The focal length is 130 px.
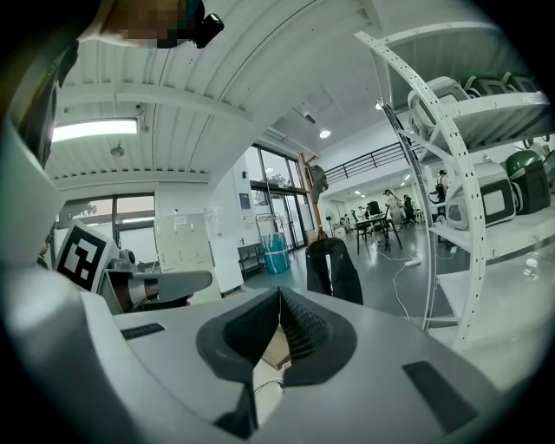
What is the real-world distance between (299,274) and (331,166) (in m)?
5.823

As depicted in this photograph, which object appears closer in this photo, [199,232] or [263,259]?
[199,232]

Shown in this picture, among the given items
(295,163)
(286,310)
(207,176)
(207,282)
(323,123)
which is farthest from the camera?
(295,163)

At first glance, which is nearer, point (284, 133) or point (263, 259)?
point (263, 259)

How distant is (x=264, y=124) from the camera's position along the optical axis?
1.523 meters

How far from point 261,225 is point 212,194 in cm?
165.9

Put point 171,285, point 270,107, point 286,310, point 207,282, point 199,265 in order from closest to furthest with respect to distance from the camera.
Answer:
point 286,310
point 171,285
point 207,282
point 270,107
point 199,265

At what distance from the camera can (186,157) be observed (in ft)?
6.677

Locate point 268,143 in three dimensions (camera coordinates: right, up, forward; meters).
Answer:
(-0.434, 3.198, 4.772)

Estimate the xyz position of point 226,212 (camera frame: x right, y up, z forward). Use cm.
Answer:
(-126.7, 24.5, 302.8)

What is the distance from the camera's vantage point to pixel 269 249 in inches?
113.10

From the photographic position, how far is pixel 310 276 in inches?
29.01

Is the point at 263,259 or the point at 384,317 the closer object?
the point at 384,317

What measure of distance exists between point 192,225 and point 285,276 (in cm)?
207.4

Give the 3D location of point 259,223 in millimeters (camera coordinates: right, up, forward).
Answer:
(-583, -9, 3877)

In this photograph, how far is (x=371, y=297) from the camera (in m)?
1.129

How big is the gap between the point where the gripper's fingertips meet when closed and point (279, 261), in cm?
289.2

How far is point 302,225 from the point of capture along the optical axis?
555.0cm

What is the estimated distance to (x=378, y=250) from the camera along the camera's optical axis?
8.229 feet

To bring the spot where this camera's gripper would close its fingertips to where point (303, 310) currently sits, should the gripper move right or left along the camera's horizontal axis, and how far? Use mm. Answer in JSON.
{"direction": "right", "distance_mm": 23}

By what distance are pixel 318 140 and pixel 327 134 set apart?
0.501 metres

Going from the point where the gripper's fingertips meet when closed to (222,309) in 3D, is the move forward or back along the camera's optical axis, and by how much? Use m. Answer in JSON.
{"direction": "back", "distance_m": 0.036}

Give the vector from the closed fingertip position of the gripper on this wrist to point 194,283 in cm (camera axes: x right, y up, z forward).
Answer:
(-10.0, -2.3, 3.4)

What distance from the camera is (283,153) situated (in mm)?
5631

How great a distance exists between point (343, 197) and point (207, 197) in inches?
239.26

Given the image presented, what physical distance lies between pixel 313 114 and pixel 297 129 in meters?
0.911

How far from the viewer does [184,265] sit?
6.178 feet
